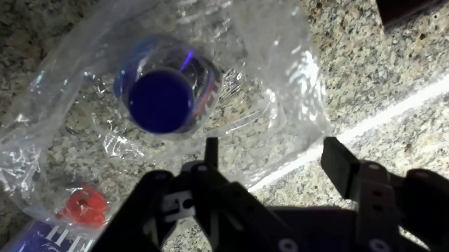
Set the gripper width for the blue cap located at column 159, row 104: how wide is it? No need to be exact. ~0.03 m
